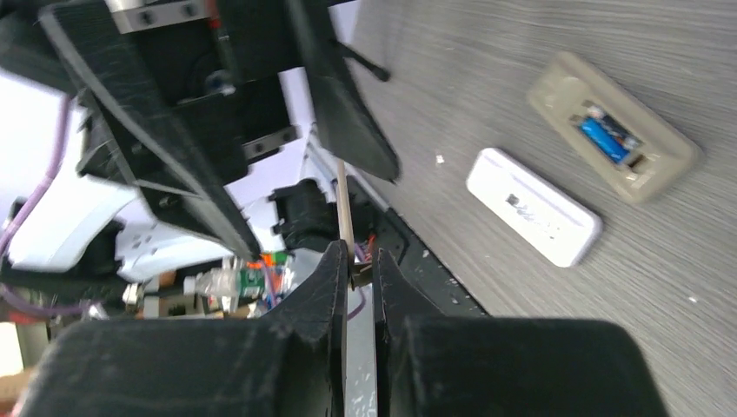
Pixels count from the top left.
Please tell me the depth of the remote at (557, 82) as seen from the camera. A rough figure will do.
0.29 m
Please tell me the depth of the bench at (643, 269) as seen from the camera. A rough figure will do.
0.26 m
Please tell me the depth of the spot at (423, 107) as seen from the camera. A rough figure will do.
0.47 m
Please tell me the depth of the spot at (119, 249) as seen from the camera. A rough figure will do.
0.45 m
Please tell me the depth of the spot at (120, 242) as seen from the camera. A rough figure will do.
0.45 m
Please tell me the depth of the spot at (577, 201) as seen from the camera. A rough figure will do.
0.29 m
